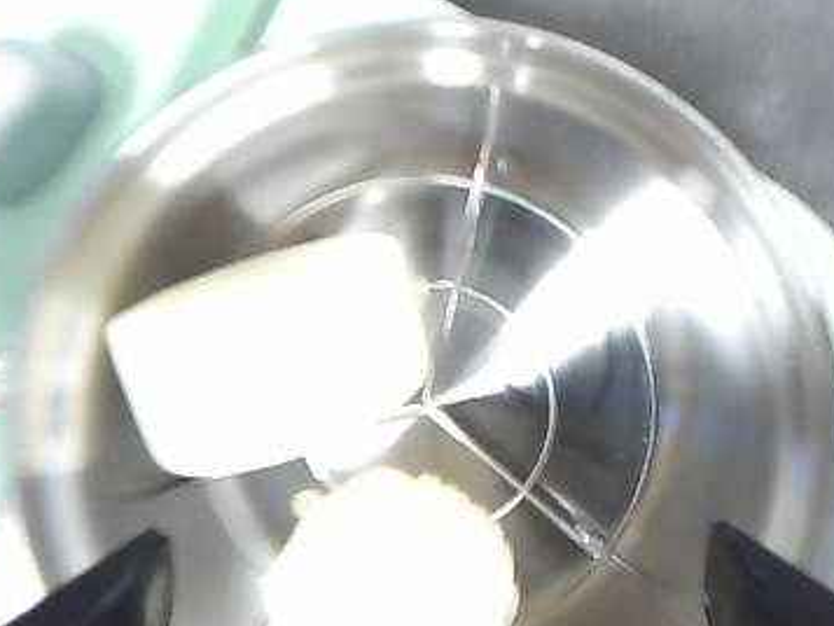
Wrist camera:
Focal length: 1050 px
Q: how far apart the ridged shell-shaped bun @ x=384, y=601 and the smooth block bun @ x=269, y=351
No need to be exact. Don't use digits.
A: Six centimetres.
Q: Could you tell me how long the smooth block bun @ x=269, y=351 is in the real world? No need to be exact. Don't use digits.
A: Six centimetres.
Q: How wide does the smooth block bun @ x=269, y=351 measure? No need to be exact. Don't use digits.
A: Four centimetres.
Q: Report the depth value at the smooth block bun @ x=269, y=351. No need to be exact. Don't use digits.
A: Twenty centimetres.
Q: I need to know which of the ridged shell-shaped bun @ x=384, y=601 and the steamer is farther from the camera.
A: The ridged shell-shaped bun.
